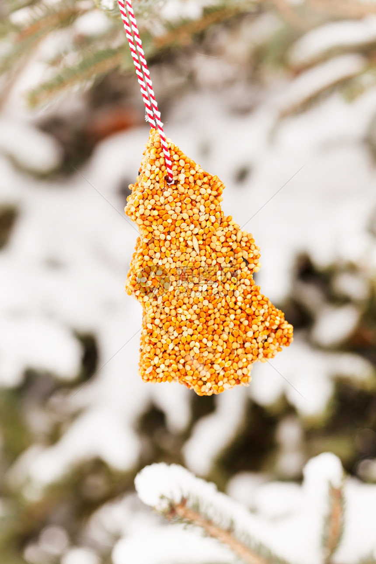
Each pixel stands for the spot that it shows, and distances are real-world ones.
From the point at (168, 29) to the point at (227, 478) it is 0.229 m.
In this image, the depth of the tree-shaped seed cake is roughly 0.188 m.
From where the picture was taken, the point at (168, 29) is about 0.234 m away.
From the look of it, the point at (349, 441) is 0.267 m from the camera.
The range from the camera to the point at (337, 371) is 0.262 m.
